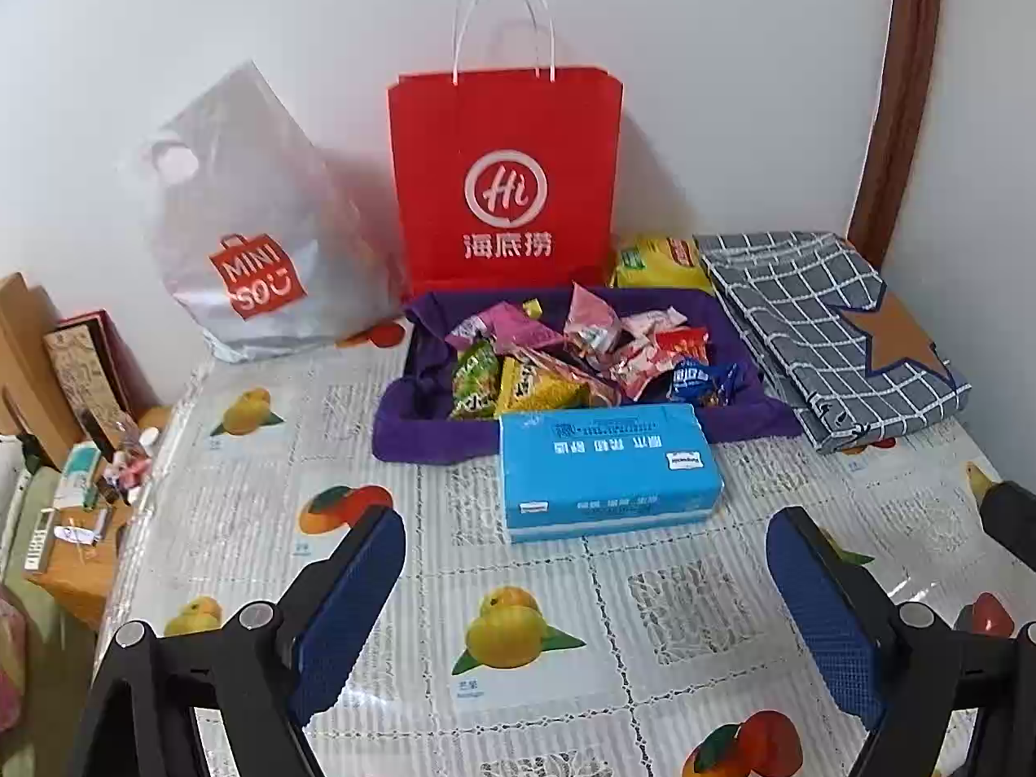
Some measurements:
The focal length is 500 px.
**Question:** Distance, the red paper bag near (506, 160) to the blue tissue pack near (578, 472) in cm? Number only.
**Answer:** 32

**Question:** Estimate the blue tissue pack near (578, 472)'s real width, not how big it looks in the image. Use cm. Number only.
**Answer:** 9

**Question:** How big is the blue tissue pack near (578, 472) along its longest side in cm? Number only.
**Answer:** 15

